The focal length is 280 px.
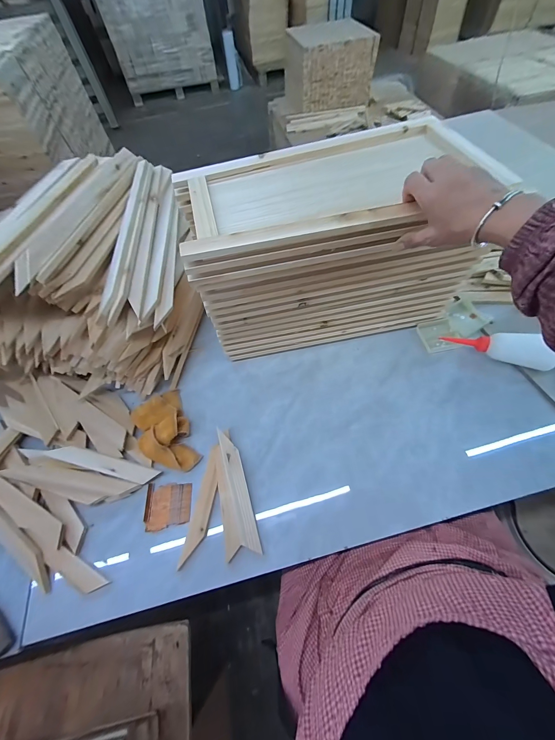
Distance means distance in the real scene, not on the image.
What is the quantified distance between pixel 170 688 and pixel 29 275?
2.529ft

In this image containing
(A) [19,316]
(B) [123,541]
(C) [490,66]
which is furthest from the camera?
(C) [490,66]

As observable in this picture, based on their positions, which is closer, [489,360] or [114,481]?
[114,481]

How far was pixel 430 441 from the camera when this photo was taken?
482 mm

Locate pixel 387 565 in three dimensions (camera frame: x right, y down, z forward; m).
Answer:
(0.151, 0.268, 0.386)

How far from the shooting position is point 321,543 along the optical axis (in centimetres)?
41.8

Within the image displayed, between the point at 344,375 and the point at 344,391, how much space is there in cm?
3.7

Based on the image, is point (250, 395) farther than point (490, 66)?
No

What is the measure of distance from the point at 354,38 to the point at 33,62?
1600mm

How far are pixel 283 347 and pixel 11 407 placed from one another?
0.53 m

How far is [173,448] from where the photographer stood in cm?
48.5

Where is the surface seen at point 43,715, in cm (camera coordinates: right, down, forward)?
(-42.6, 62.8, 51.1)

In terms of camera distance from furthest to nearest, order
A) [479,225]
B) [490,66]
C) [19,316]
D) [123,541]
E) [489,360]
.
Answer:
[490,66] → [489,360] → [19,316] → [123,541] → [479,225]

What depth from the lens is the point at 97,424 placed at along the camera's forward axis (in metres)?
0.51

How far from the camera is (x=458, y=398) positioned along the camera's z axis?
1.728ft

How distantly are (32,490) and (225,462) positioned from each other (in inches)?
12.76

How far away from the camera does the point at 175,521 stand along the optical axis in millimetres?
449

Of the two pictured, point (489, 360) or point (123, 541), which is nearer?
point (123, 541)

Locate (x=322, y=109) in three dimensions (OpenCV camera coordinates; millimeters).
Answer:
(279, -1618, 1749)

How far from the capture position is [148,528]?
0.44m

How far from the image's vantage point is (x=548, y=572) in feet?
2.25

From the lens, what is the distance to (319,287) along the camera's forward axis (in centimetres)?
44.1

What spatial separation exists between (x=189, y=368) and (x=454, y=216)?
1.631 feet
